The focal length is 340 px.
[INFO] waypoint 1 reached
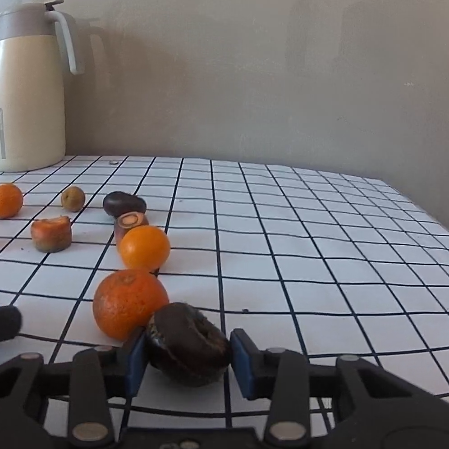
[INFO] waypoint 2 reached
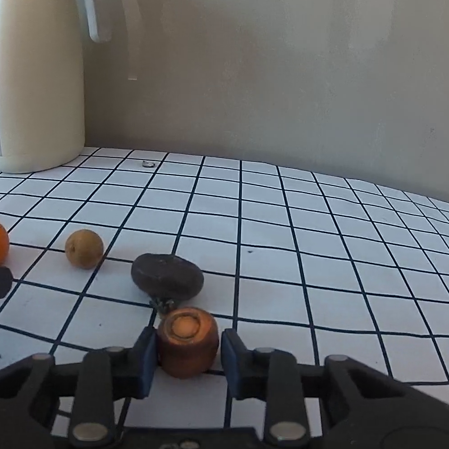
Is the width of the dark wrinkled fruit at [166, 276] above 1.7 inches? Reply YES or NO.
NO
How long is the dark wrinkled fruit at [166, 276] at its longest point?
close to 1.7 inches
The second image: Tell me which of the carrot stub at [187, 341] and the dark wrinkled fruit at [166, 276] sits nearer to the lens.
Going with the carrot stub.
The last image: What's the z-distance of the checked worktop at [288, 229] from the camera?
It's about 11.5 inches away.
